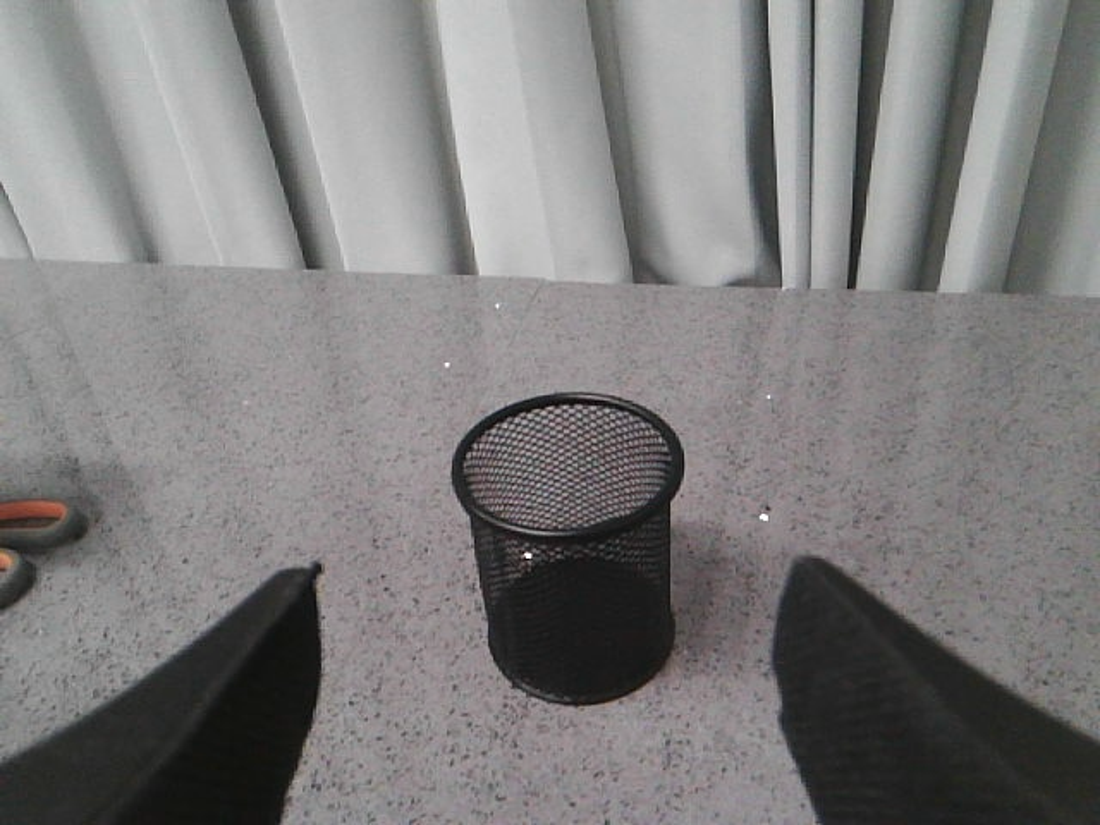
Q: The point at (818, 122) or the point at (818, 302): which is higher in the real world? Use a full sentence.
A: Of the point at (818, 122) and the point at (818, 302), the point at (818, 122) is higher.
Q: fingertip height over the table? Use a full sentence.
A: The tool tip's height over the table is 19.9 centimeters.
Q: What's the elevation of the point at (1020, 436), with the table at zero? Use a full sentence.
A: Relative to the table, the height of the point at (1020, 436) is 0.0 centimeters.
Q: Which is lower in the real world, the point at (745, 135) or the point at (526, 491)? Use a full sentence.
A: The one that's lower is the point at (526, 491).
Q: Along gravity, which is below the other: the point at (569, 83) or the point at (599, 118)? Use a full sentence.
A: The one that's lower is the point at (599, 118).
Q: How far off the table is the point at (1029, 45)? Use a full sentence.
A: Relative to the table, the height of the point at (1029, 45) is 16.1 centimeters.
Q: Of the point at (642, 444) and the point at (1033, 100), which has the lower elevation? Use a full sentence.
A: Of the point at (642, 444) and the point at (1033, 100), the point at (642, 444) is lower.
